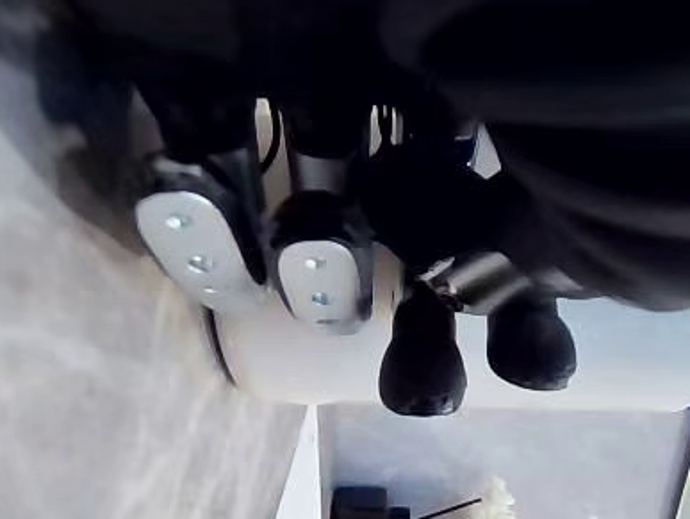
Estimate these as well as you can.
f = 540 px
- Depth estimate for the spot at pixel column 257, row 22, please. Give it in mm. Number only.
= 73
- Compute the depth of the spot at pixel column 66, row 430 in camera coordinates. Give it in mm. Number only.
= 80
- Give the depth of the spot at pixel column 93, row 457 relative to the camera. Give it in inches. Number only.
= 3.4
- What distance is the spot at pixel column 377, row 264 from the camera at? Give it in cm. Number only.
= 12.9
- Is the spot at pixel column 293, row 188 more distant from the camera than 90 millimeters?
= Yes
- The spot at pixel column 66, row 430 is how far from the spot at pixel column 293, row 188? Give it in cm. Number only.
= 5.8
